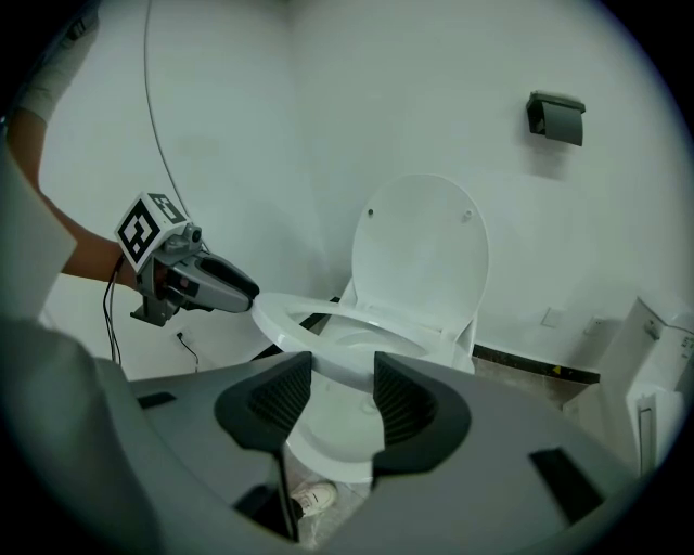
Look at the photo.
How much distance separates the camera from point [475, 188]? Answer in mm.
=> 448 millimeters
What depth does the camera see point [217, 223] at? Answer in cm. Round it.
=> 57 centimeters
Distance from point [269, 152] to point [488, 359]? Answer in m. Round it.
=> 1.54 meters
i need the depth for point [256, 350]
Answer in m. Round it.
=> 0.79 meters
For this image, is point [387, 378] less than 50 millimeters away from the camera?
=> No
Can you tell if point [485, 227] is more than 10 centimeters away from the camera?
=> Yes
